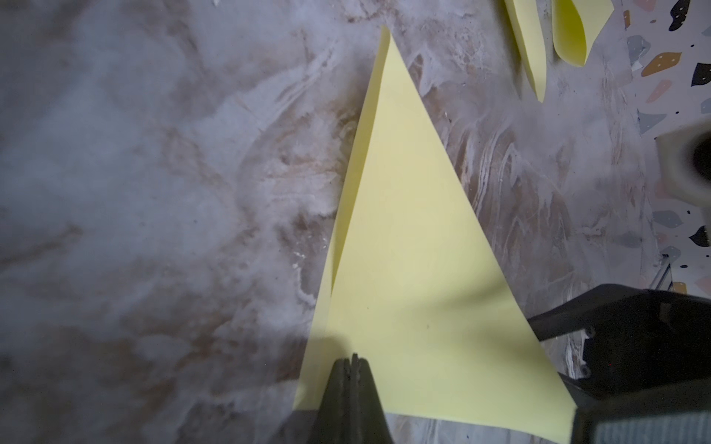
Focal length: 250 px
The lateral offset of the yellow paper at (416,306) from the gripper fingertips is 0.028 m to the right.
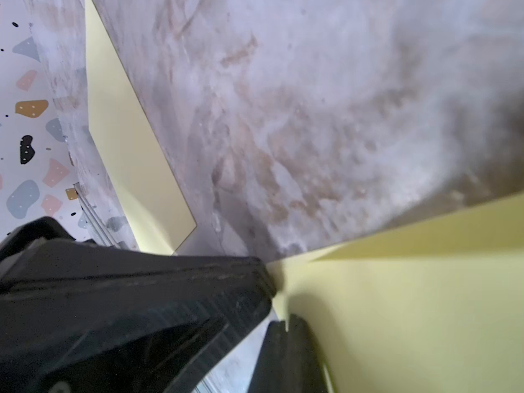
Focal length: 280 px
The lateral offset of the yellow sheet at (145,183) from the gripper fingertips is 0.095 m to the left.
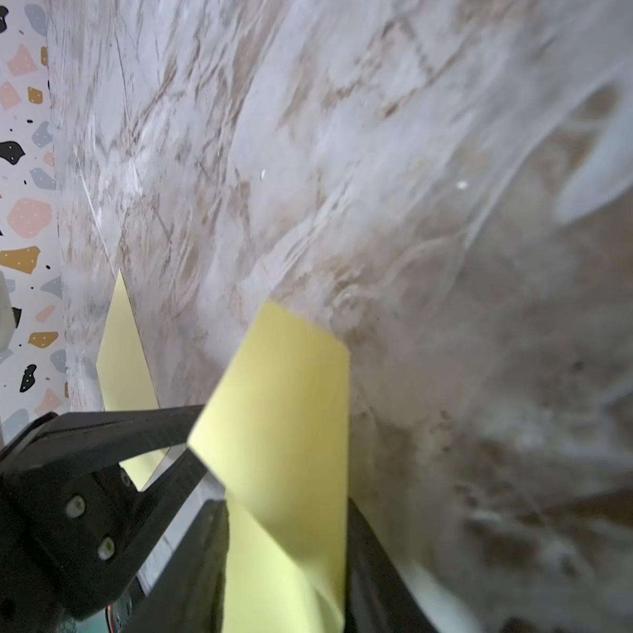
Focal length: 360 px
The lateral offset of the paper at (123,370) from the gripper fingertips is 0.135 m to the left.
